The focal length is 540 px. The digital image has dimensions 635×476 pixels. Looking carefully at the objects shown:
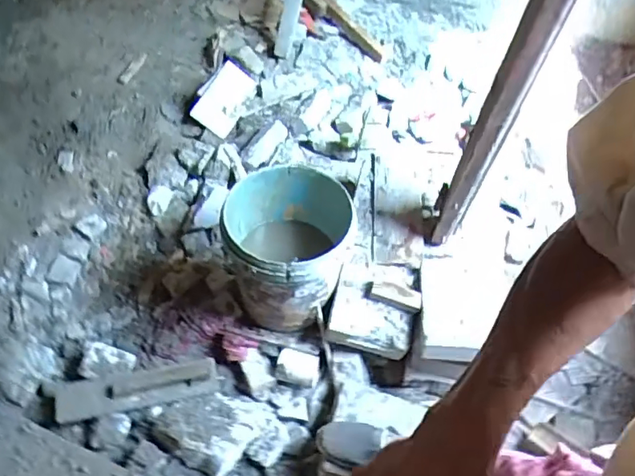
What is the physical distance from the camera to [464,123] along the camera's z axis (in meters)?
2.116

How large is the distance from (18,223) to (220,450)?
1.039 meters

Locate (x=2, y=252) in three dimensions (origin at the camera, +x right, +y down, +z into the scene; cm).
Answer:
(-101.1, 4.8, 169.8)

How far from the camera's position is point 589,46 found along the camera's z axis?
2.558m

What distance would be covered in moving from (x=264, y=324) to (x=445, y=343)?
0.473 metres

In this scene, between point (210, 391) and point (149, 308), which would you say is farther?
point (149, 308)

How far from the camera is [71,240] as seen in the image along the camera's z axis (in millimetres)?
1709

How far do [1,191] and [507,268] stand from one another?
172.9 centimetres

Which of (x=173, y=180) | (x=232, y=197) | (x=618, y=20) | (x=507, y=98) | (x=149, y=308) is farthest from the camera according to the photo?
(x=618, y=20)

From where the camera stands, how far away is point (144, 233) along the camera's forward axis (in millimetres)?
1775

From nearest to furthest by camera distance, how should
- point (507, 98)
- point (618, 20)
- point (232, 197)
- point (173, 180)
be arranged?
point (507, 98) → point (232, 197) → point (173, 180) → point (618, 20)

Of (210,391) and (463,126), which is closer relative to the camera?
(210,391)

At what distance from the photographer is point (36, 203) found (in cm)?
181.1

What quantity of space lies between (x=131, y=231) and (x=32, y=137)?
0.669 meters

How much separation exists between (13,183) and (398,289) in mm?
1382

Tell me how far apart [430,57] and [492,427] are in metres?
2.528

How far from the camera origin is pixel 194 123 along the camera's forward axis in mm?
2080

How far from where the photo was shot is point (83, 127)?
6.698 ft

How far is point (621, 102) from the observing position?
1.142 feet

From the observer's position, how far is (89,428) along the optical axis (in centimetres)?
136.0

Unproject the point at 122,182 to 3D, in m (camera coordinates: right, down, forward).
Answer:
(-0.695, -0.198, 1.903)

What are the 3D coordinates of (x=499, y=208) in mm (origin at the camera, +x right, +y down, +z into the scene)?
(615, -99, 1887)

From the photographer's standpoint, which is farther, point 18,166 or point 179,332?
point 18,166
